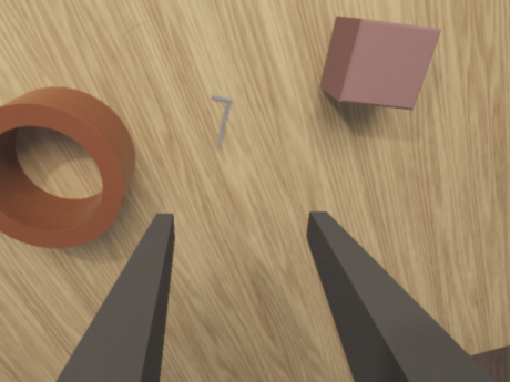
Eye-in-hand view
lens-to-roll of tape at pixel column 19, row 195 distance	27.1 centimeters
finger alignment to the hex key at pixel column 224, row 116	Left by 0.4 centimeters, up by 1.9 centimeters
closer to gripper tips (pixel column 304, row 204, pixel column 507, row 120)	Pixel column 304, row 204
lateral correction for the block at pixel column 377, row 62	Right by 8.2 centimeters
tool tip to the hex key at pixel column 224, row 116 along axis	11.1 centimeters
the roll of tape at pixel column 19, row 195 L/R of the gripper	Left
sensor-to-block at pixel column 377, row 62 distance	21.4 centimeters
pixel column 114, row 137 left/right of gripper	Left
